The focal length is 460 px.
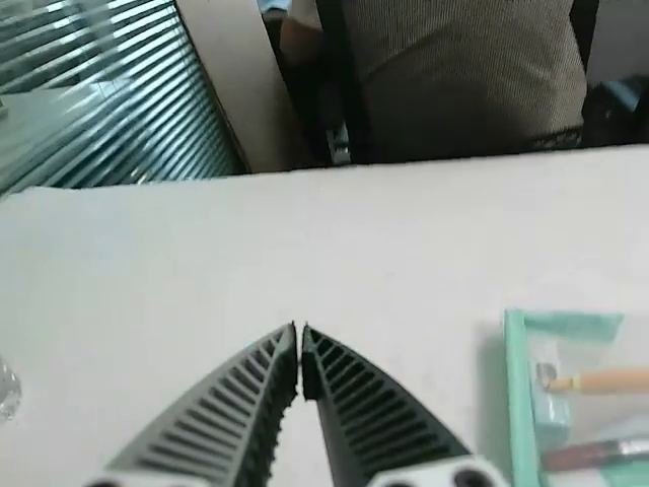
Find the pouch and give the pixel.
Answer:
[579, 406]

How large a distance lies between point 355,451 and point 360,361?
26mm

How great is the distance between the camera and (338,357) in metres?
0.121

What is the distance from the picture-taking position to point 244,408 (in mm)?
101

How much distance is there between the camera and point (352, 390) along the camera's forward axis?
108mm

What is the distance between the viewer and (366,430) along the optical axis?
3.77 inches

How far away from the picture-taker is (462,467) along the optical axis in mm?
80

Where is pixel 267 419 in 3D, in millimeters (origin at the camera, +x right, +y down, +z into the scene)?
(-11, 41, 105)

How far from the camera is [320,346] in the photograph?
4.91 inches

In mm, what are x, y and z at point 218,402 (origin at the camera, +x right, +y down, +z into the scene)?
(-21, 36, 102)

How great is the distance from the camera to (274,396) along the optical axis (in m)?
0.113

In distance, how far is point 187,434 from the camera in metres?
0.093
